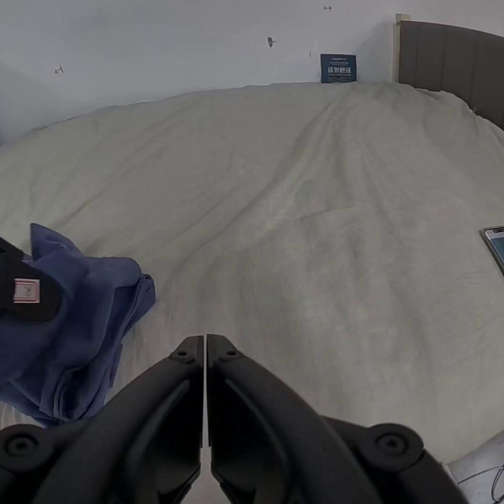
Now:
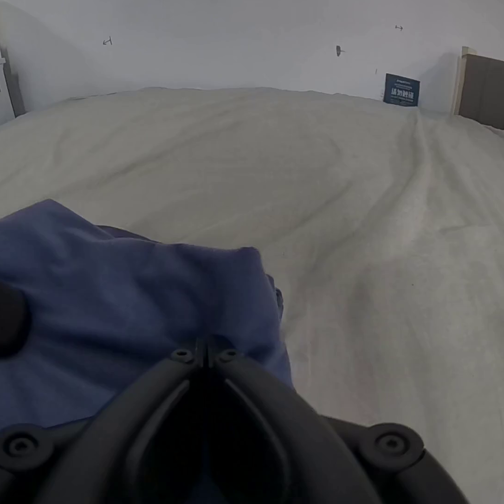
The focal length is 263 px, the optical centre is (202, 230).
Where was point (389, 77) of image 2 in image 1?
[323, 57]
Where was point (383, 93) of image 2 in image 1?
[320, 73]
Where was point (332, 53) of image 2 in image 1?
[263, 45]
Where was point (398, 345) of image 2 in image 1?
[225, 303]
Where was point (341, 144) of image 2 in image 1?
[239, 154]
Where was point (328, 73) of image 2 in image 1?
[263, 64]
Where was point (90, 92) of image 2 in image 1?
[51, 118]
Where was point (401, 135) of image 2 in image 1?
[306, 128]
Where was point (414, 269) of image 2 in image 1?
[255, 254]
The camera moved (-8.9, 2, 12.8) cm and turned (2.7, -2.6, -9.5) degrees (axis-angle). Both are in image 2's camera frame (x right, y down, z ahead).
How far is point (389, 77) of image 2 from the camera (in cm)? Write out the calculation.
Match in image 1: (323, 57)
Lens distortion: too large to triangulate
Depth by eye ≈ 79.3 cm
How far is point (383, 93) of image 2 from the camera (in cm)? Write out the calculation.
Match in image 1: (320, 73)
Lens distortion: too large to triangulate
Depth by eye ≈ 84.1 cm
